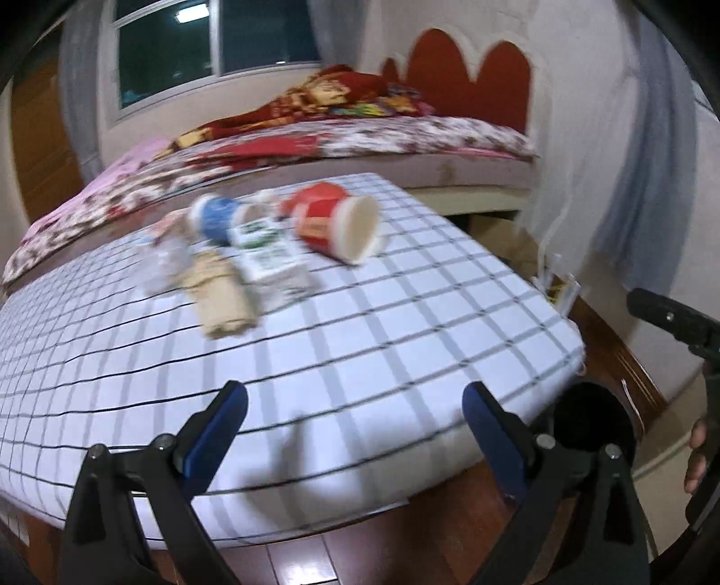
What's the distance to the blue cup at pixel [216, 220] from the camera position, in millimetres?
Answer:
It's 302 millimetres away.
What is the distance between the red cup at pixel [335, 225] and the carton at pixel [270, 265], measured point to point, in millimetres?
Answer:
Roughly 73 millimetres in a straight line.
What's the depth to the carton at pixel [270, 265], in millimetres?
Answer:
Somewhere near 222 millimetres.
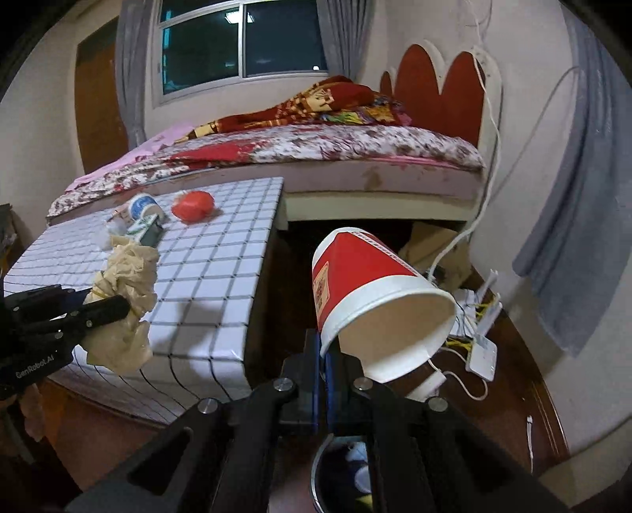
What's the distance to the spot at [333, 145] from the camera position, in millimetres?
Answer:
It's 638 millimetres away.
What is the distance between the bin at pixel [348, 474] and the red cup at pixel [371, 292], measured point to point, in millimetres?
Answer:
Roughly 491 millimetres in a straight line.
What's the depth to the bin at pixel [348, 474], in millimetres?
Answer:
Somewhere near 368 millimetres.
